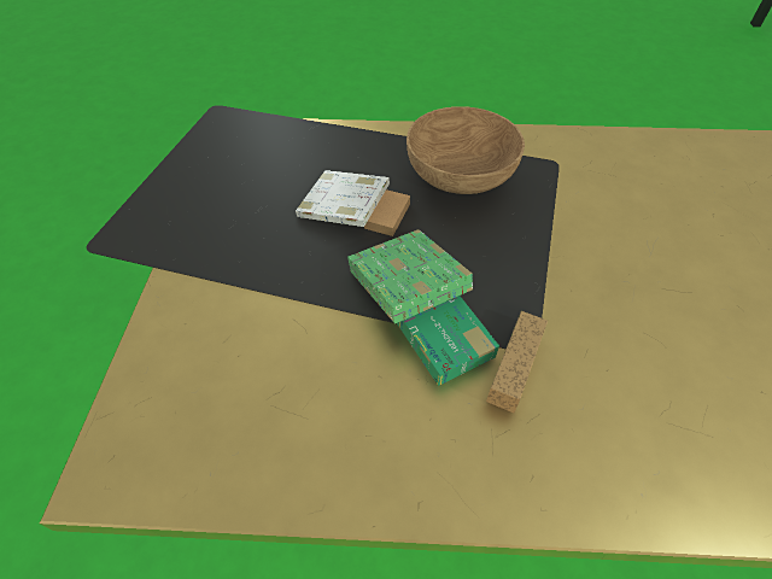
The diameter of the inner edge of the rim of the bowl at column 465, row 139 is 0.15 metres.
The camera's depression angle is 51 deg.
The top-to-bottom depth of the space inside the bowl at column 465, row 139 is 0.05 metres.
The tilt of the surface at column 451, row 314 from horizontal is 0 deg.
